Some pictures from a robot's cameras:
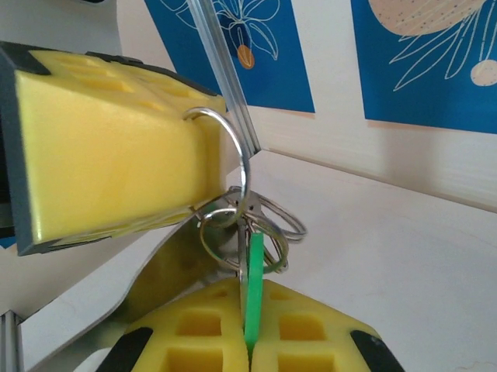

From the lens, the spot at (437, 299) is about 0.40 metres away.
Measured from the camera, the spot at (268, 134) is 0.87 metres away.
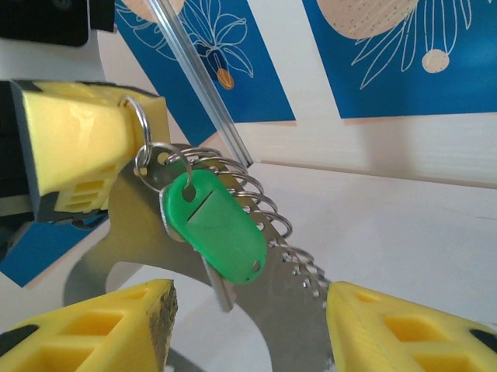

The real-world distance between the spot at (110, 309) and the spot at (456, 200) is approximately 0.57 metres.
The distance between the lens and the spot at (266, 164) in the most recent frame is 0.91 metres.
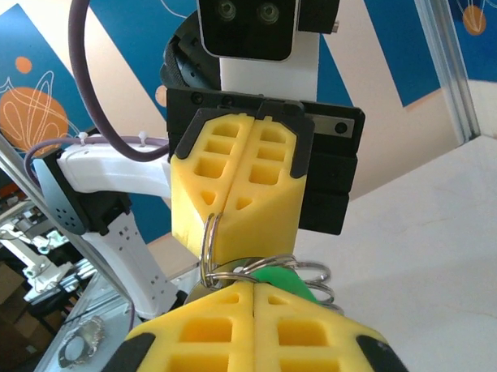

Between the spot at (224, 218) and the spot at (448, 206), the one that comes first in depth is the spot at (224, 218).
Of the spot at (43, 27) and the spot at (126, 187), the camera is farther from the spot at (43, 27).
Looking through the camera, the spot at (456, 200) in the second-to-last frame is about 0.50 metres away.
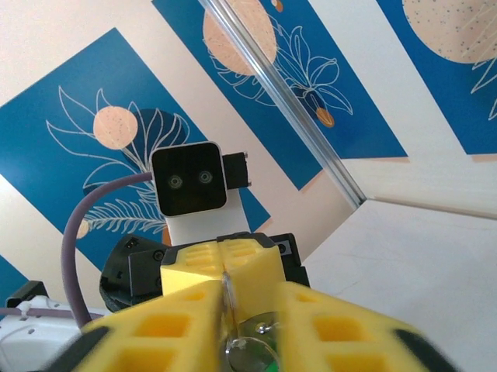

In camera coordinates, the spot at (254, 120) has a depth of 0.82 metres.
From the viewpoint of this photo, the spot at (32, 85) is 0.68 metres away.
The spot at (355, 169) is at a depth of 0.82 metres.
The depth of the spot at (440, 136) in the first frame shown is 0.49 metres.
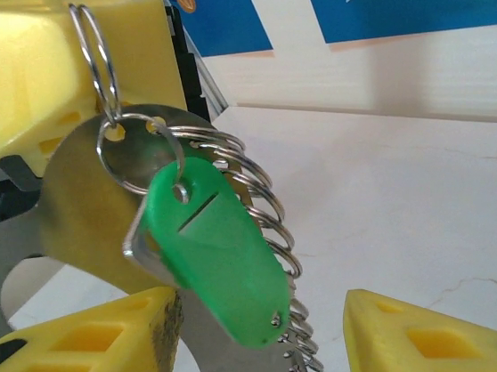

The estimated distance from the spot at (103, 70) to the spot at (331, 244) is 0.41 metres.
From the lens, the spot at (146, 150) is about 0.08 metres away.
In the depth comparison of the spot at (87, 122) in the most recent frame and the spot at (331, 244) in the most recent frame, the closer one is the spot at (87, 122) in the most recent frame.
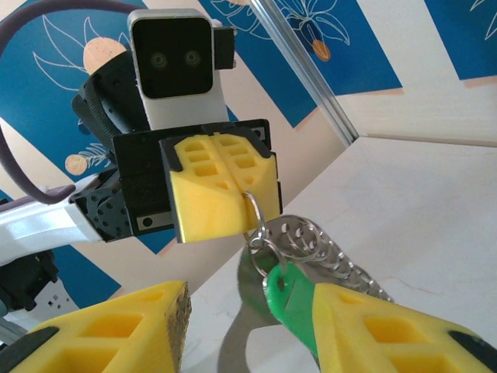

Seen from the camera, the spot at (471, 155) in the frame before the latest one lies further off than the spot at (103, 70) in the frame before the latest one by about 0.37 metres.
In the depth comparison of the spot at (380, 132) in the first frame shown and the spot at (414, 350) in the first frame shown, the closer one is the spot at (414, 350) in the first frame shown.
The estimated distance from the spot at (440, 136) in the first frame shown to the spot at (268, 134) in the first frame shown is 0.46 metres.
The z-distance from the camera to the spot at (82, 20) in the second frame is 0.15 metres.
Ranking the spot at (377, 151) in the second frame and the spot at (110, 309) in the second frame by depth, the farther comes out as the spot at (377, 151) in the second frame.
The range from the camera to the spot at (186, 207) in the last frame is 0.13 metres.
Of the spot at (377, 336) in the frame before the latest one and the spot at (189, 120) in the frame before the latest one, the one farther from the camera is the spot at (189, 120) in the frame before the latest one.
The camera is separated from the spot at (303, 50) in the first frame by 0.60 metres.
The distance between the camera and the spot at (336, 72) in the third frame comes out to 0.74 metres.
